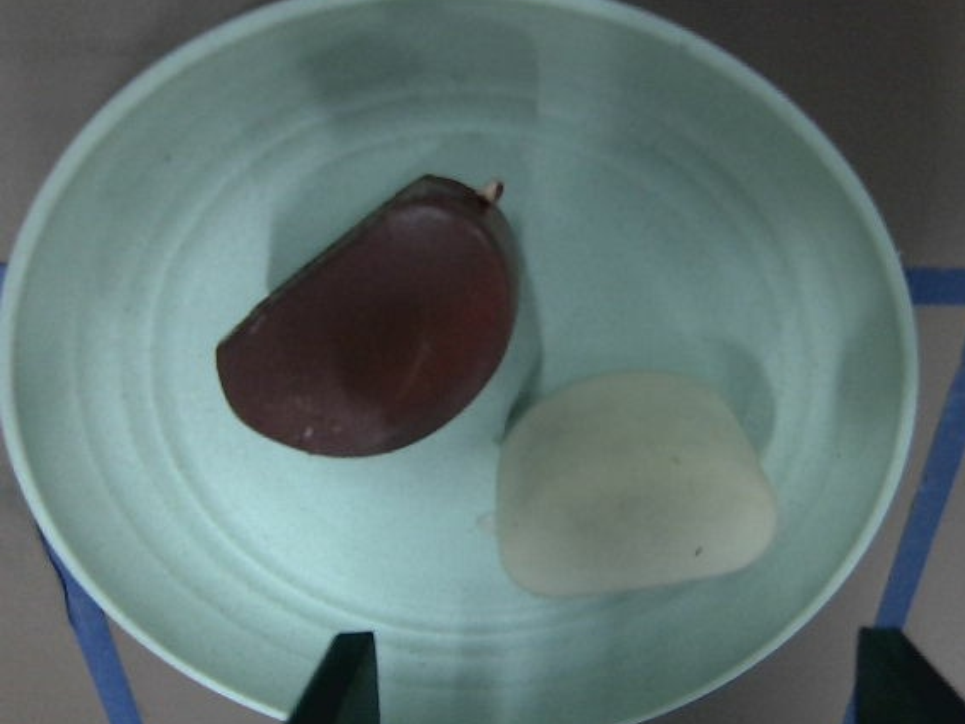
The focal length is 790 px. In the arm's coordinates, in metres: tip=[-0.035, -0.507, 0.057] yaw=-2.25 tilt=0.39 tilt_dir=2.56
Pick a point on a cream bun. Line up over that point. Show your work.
Cream bun: at (631, 486)
Where the gripper would land: (603, 589)
Offset right in the picture: about 0.005 m
Offset up in the picture: about 0.027 m
Picture right, in the arm's axes = (cos(yaw), sin(yaw)) = (cos(-2.25), sin(-2.25)) = (-0.628, -0.778)
Picture up, in the arm's axes = (-sin(yaw), cos(yaw)) = (0.778, -0.628)
Move = offset right * picture right + offset up * picture up = 0.005 * (-0.628, -0.778) + 0.027 * (0.778, -0.628) = (0.018, -0.021) m
New position = tip + move = (-0.035, -0.507) + (0.018, -0.021) = (-0.017, -0.528) m
Distance to move = sqrt(0.018^2 + (-0.021)^2) = 0.028 m
Lined up to begin with (within 0.02 m)? 0.028 >= 0.02, so no
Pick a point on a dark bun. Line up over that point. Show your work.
Dark bun: at (375, 348)
Where the gripper would land: (603, 589)
Offset right in the picture: about -0.043 m
Offset up in the picture: about 0.061 m
Picture right, in the arm's axes = (cos(yaw), sin(yaw)) = (cos(-2.25), sin(-2.25)) = (-0.628, -0.778)
Picture up, in the arm's axes = (-sin(yaw), cos(yaw)) = (0.778, -0.628)
Move = offset right * picture right + offset up * picture up = -0.043 * (-0.628, -0.778) + 0.061 * (0.778, -0.628) = (0.074, -0.005) m
New position = tip + move = (-0.035, -0.507) + (0.074, -0.005) = (0.039, -0.512) m
Distance to move = sqrt(0.074^2 + (-0.005)^2) = 0.074 m
Lined up to begin with (within 0.02 m)? 0.074 >= 0.02, so no
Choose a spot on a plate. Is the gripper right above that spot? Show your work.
Plate: at (682, 174)
Where the gripper would land: (603, 589)
Offset right in the picture: about 0.019 m
Offset up in the picture: about 0.083 m
Picture right, in the arm's axes = (cos(yaw), sin(yaw)) = (cos(-2.25), sin(-2.25)) = (-0.628, -0.778)
Picture up, in the arm's axes = (-sin(yaw), cos(yaw)) = (0.778, -0.628)
Move = offset right * picture right + offset up * picture up = 0.019 * (-0.628, -0.778) + 0.083 * (0.778, -0.628) = (0.053, -0.067) m
New position = tip + move = (-0.035, -0.507) + (0.053, -0.067) = (0.018, -0.574) m
Distance to move = sqrt(0.053^2 + (-0.067)^2) = 0.085 m
Lined up (within 0.02 m)? 0.085 >= 0.02, so no
